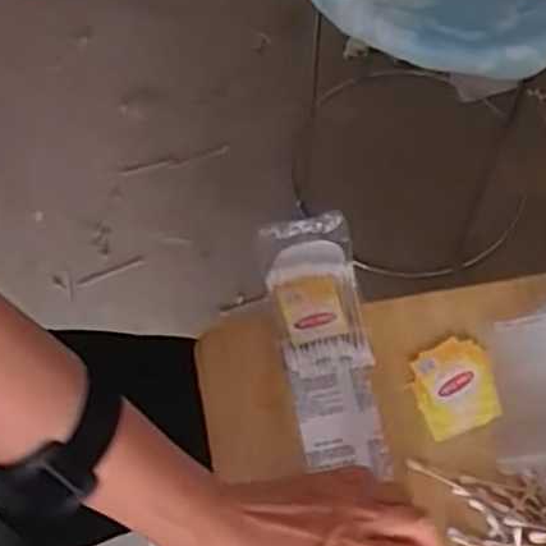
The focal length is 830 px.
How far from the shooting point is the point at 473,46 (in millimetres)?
755

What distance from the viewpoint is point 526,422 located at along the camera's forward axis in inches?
20.53

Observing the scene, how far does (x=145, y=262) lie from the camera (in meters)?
1.108

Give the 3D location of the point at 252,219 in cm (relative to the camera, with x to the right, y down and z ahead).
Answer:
(-2.7, -7.2, 114.7)

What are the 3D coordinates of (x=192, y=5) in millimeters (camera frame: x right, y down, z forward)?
(-118, -395, 1284)

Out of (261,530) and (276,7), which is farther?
(276,7)

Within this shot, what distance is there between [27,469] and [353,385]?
0.237 metres

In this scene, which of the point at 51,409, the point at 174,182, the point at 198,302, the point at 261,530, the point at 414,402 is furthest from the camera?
the point at 174,182

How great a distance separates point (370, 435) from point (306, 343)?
0.074 m

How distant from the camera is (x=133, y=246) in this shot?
3.673ft

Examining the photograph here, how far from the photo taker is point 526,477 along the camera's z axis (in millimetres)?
504

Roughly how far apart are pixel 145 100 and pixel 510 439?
873 mm

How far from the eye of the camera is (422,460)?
517 mm

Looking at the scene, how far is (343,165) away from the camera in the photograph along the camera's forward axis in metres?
1.182

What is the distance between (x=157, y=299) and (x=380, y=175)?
14.25 inches

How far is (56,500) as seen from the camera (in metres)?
0.377

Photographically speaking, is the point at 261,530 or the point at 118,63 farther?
the point at 118,63

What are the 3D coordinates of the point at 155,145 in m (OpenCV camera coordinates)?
(-0.166, -0.180, 1.210)

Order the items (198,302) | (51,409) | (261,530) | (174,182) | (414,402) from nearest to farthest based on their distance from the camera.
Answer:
(51,409) < (261,530) < (414,402) < (198,302) < (174,182)

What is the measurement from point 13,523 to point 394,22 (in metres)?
0.568

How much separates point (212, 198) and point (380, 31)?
0.446 meters

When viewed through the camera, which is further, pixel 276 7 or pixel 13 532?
pixel 276 7

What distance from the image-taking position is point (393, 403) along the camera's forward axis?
0.535 m
